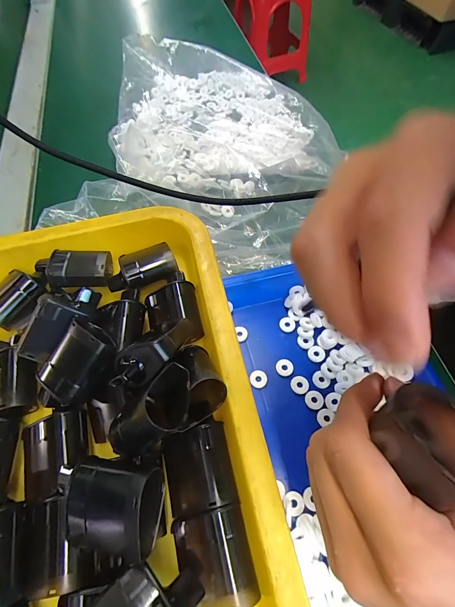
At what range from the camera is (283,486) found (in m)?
0.21

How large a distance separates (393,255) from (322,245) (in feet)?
0.07

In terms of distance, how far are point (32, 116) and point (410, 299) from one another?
0.55 m

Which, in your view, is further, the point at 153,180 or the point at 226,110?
the point at 226,110

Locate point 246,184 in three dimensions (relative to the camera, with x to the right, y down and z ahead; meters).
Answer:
(0.022, -0.135, 0.345)

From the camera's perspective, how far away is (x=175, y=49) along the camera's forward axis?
1.388ft

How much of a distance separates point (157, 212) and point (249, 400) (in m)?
0.17

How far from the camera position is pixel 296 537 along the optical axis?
0.616ft

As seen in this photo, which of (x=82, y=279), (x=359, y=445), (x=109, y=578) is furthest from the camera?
(x=82, y=279)

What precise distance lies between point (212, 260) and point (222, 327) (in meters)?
0.06

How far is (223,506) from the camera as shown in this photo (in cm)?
15.8

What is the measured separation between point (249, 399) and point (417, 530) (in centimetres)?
9.1

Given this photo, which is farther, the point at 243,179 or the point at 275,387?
the point at 243,179

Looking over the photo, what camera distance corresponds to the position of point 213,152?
36.8 cm

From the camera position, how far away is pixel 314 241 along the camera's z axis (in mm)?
103

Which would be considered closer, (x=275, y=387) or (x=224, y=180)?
(x=275, y=387)

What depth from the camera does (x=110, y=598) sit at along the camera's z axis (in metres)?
0.13

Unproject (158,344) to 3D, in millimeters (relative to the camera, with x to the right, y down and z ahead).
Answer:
(-39, 23, 173)

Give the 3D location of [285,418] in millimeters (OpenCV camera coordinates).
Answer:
(43, 86, 227)

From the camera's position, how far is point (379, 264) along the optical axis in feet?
0.29

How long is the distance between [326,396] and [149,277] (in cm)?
16.4

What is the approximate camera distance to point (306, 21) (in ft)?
5.94

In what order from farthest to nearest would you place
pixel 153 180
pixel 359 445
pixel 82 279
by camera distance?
pixel 153 180, pixel 82 279, pixel 359 445
